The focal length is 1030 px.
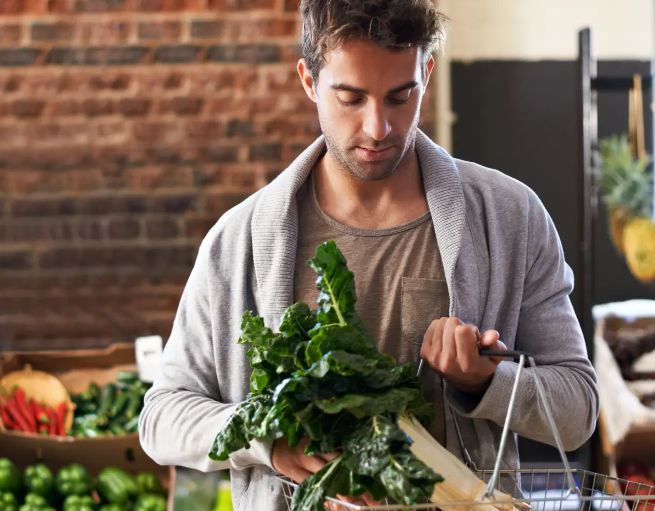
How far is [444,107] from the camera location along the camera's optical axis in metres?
4.55

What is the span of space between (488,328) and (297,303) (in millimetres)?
411

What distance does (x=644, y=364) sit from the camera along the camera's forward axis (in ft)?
11.6

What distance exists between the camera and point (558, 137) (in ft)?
14.8

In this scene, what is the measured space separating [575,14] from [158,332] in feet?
7.66

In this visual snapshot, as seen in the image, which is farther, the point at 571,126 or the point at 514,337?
the point at 571,126

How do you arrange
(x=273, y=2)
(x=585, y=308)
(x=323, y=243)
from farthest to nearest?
1. (x=273, y=2)
2. (x=585, y=308)
3. (x=323, y=243)

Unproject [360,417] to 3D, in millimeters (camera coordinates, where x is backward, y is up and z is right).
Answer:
(-1530, -239, 49)

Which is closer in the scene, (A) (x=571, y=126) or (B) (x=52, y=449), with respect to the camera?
(B) (x=52, y=449)

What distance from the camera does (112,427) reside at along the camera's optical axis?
362 cm

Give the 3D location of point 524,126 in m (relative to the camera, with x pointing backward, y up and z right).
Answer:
(-4.53, 0.57, 0.87)

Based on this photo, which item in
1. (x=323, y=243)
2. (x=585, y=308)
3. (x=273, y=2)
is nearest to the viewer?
(x=323, y=243)

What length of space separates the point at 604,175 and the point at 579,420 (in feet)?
8.14

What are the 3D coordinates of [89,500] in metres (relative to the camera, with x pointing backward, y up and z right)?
(-3.46, -0.80, -0.77)

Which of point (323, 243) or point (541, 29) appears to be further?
point (541, 29)

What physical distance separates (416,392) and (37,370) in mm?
2489

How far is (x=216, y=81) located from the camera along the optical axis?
13.5 ft

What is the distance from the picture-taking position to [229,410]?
1779 mm

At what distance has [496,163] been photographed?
14.9 ft

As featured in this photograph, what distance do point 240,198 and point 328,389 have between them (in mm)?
2718

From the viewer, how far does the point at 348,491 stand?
1.46m

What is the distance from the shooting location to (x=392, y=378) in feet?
5.15

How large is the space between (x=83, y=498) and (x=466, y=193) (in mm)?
2057
